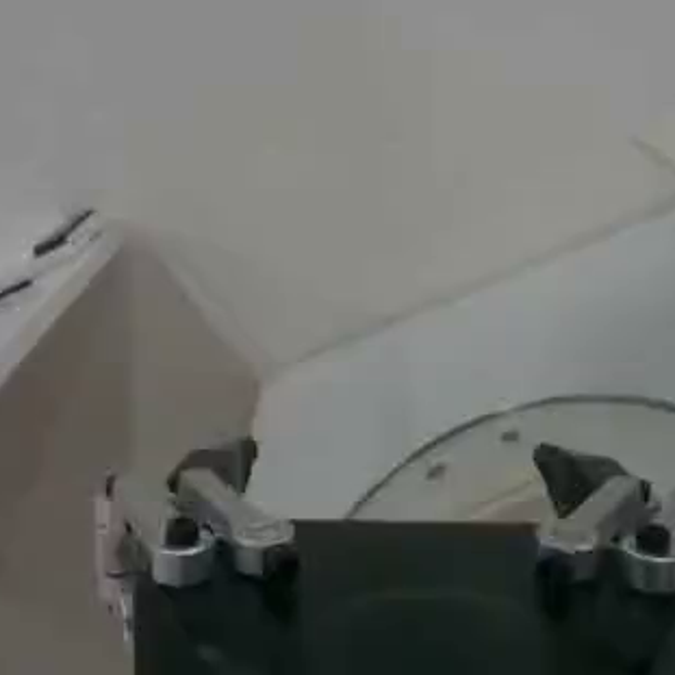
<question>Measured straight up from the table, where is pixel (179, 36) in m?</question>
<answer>0.331 m.</answer>
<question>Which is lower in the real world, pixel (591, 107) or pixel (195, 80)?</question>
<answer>Pixel (591, 107).</answer>
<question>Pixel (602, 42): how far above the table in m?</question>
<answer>0.166 m.</answer>
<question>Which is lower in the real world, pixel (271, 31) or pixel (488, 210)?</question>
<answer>Pixel (488, 210).</answer>
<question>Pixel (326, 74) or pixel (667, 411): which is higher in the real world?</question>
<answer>Pixel (326, 74).</answer>
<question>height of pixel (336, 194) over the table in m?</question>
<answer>0.143 m.</answer>
